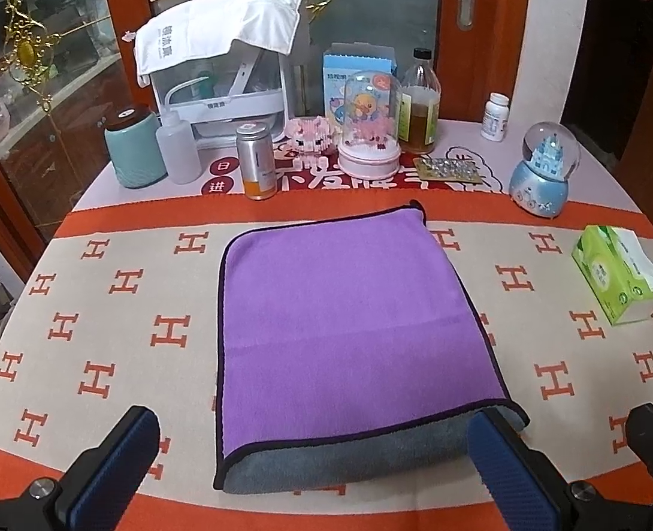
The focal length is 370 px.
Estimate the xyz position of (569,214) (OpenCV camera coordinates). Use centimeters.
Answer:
(42.9, -10.1, 54.8)

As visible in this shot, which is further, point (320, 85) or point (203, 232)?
point (320, 85)

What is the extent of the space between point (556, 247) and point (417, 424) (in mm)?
373

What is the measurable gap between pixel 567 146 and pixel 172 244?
61.8 cm

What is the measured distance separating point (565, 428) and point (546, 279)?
21.3cm

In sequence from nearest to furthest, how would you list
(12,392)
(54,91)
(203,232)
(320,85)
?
(12,392) → (203,232) → (320,85) → (54,91)

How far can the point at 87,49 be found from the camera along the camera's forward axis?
714mm

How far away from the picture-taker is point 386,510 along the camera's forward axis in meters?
0.266

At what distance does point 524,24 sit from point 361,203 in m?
0.594

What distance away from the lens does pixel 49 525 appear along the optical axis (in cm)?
4.5

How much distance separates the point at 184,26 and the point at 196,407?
59.8 cm

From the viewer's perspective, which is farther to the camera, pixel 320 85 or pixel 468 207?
pixel 320 85

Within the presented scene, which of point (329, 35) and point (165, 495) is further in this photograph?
point (329, 35)

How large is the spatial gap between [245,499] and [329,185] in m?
0.465

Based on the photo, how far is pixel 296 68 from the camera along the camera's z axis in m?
0.648

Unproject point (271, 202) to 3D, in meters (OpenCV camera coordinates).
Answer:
(-0.084, -0.097, 0.558)

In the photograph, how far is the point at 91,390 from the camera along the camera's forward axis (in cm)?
34.2

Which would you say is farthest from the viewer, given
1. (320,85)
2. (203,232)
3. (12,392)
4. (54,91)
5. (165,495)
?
(54,91)

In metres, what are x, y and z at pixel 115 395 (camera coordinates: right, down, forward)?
(-0.233, 0.138, 0.340)

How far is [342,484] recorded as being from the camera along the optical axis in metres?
0.284

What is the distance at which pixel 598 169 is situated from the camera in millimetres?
677

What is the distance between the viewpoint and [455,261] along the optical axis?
1.538 ft

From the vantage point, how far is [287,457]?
0.938ft
